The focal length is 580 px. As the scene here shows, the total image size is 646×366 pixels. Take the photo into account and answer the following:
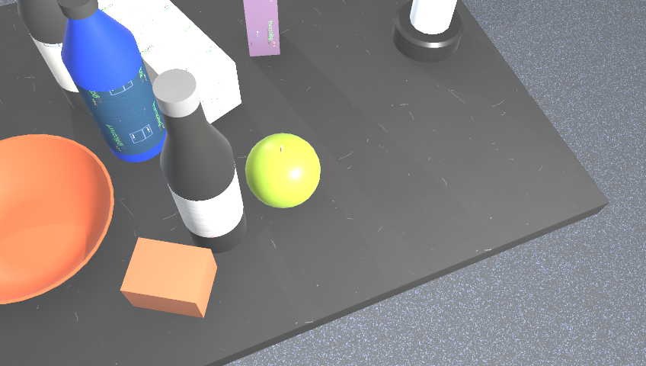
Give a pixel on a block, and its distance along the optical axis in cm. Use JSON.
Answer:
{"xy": [170, 277], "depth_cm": 52.3}

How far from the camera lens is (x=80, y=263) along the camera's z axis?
0.55 meters

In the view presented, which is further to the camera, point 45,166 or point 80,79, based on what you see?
point 45,166

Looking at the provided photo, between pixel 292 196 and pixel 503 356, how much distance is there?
1.13 meters

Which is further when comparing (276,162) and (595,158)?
(595,158)

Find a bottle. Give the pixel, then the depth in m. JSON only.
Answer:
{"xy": [199, 165], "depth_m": 0.452}

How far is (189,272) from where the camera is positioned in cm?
52.6

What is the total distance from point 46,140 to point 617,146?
5.646 feet

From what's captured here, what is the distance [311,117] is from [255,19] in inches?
5.06

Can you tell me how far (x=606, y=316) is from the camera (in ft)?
5.06

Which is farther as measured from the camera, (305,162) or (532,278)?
(532,278)

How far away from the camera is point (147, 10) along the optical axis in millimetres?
650

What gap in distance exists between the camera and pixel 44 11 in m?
0.54

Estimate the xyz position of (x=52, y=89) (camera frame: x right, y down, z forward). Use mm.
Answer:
(-319, -110, 681)

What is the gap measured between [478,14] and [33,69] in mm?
1718

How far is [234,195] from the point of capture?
0.52 metres

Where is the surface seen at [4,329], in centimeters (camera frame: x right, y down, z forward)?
(-30.0, 13.7, 54.3)

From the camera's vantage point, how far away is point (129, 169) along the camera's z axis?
0.63 meters

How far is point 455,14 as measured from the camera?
0.71 m
